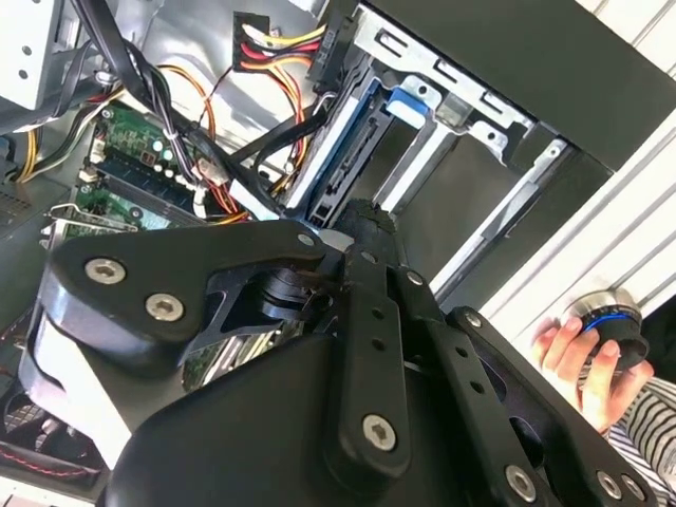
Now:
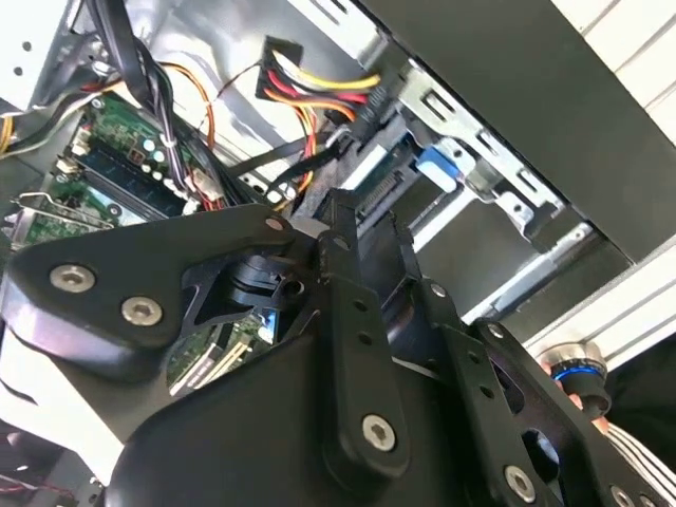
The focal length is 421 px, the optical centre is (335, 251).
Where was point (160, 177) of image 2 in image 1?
[171, 175]
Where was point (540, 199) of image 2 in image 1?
[508, 120]
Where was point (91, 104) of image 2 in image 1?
[101, 114]
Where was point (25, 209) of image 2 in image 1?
[58, 221]
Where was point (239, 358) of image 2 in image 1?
[269, 342]
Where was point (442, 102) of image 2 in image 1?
[394, 39]
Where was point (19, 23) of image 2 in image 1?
[15, 30]
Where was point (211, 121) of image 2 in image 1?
[211, 115]
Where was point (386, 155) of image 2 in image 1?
[361, 108]
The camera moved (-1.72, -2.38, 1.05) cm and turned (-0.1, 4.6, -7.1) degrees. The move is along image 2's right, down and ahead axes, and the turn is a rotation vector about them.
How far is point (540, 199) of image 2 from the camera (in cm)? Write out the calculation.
Same point in image 1: (508, 120)
Lens distortion: small
Without the rotation = (508, 120) rotated by (0.1, -4.6, 7.1) degrees = (484, 143)
Shift in x = 484 - 540 = -56 px
Pixels from centre = 484 - 335 = 149 px
Depth = (focal length · move right - pixels from centre · move ahead) / shift = (421 · (-1.72) - 149 · 1.05) / (-56) = (-724.12 - 156.45) / (-56) = -880.57 / (-56) = 15.7 cm
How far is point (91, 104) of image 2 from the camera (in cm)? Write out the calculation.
Same point in image 1: (101, 114)
Lens distortion: small
Without the rotation = (101, 114) rotated by (0.1, -4.6, 7.1) degrees = (75, 75)
Shift in y = 75 - 104 = -29 px
Pixels from centre = 75 - 251 = -176 px
Depth = (focal length · move down - pixels from centre · move ahead) / shift = (421 · (-2.38) - (-176) · 1.05) / (-29) = (-1001.98 - (-184.8)) / (-29) = -817.18 / (-29) = 28.2 cm
